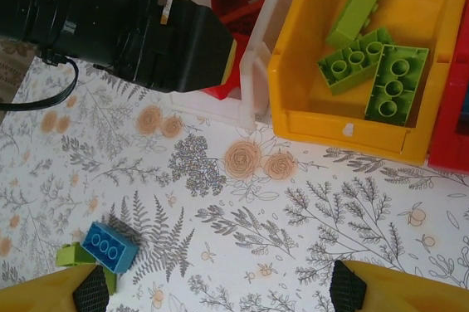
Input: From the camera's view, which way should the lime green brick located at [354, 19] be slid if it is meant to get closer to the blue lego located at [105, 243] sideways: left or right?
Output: left
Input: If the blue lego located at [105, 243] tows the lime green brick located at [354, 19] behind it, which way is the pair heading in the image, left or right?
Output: left
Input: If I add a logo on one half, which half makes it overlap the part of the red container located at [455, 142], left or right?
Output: right
